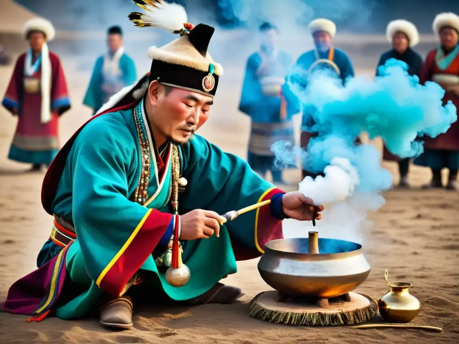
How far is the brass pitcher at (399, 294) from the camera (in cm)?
363.3
